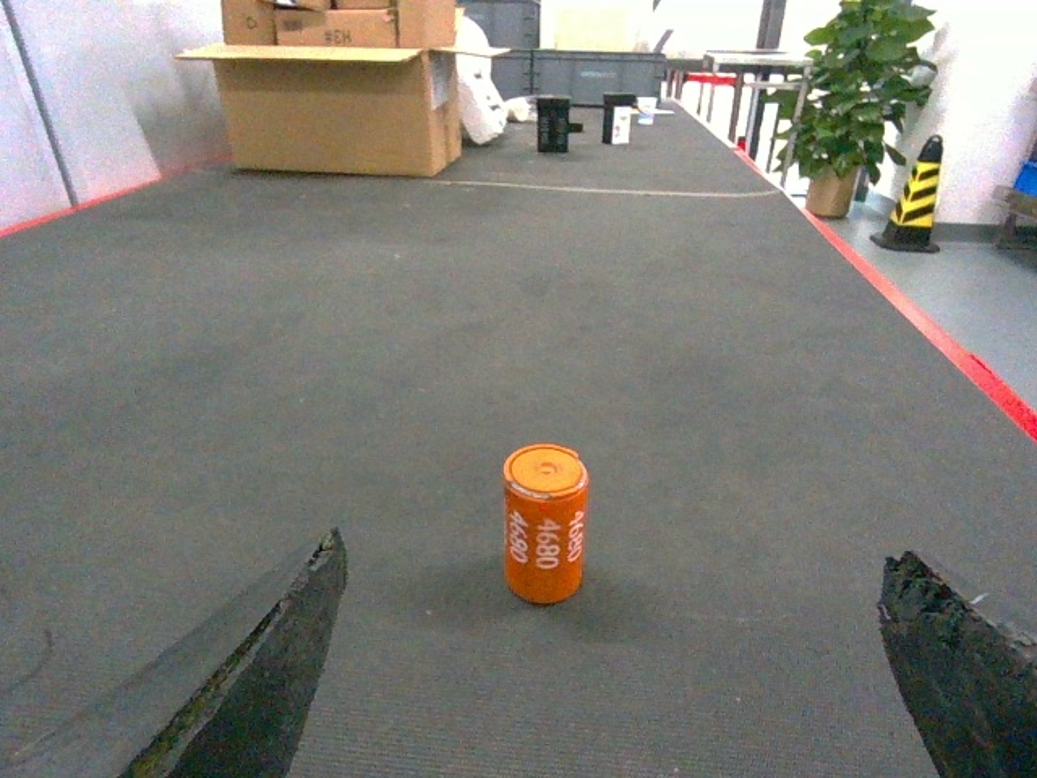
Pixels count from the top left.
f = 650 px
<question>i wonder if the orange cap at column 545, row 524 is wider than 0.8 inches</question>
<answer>Yes</answer>
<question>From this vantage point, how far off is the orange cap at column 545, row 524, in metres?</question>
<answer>I'd estimate 0.336 metres.</answer>
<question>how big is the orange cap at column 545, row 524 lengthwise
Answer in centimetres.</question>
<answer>My estimate is 9.2 centimetres.</answer>
